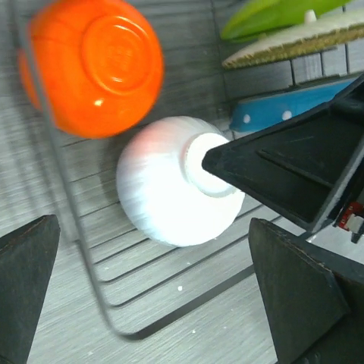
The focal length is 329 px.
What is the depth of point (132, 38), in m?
0.23
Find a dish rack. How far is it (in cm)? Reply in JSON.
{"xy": [71, 197], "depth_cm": 29.5}
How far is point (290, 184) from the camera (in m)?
0.17
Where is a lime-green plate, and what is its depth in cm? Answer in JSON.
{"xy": [277, 15], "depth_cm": 28.0}
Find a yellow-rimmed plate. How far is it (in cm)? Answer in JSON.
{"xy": [321, 34], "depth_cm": 25.0}
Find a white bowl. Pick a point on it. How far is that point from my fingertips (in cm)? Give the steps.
Where the fingertips would meet: at (151, 223), depth: about 14.9 cm
White bowl: at (170, 190), depth: about 24.7 cm
Ahead = object depth - fingertip depth = 24.7 - 14.9 = 9.8 cm
Right of the fingertips: about 1.3 cm
Down from the fingertips: about -1.3 cm
Total distance = sqrt(ahead^2 + right^2 + down^2) = sqrt(9.8^2 + 1.3^2 + (-1.3)^2) = 10.0 cm
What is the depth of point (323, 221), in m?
0.16
